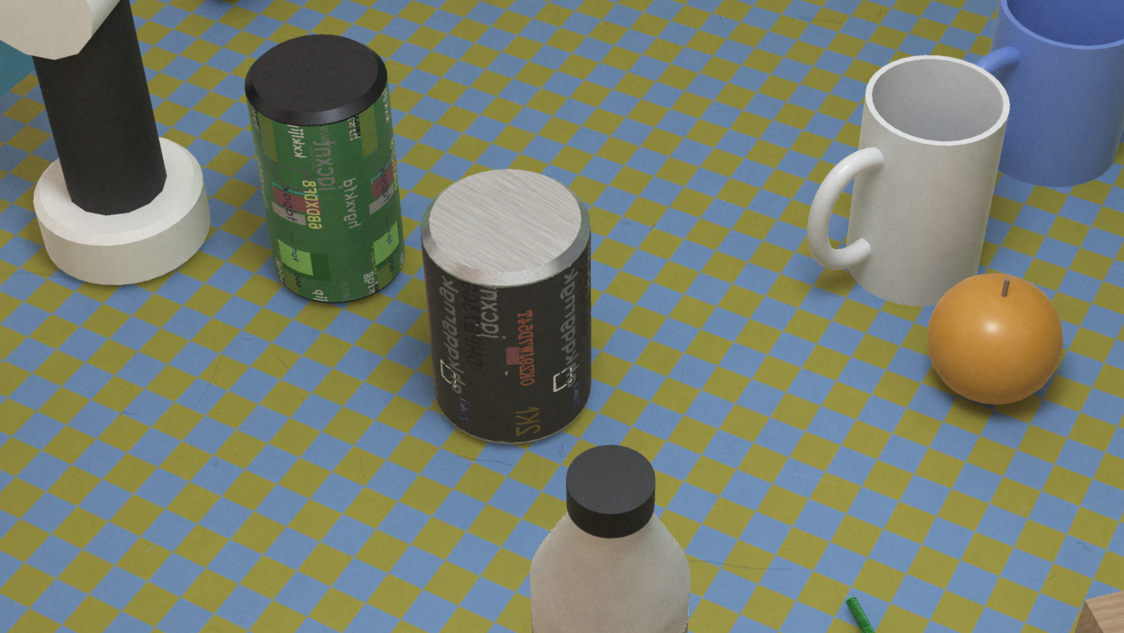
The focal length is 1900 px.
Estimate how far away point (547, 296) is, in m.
0.81
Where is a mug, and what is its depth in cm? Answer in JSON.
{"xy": [917, 180], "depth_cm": 88.0}
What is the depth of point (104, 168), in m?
0.92
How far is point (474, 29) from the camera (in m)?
1.10
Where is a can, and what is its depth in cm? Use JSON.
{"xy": [327, 166], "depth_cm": 87.5}
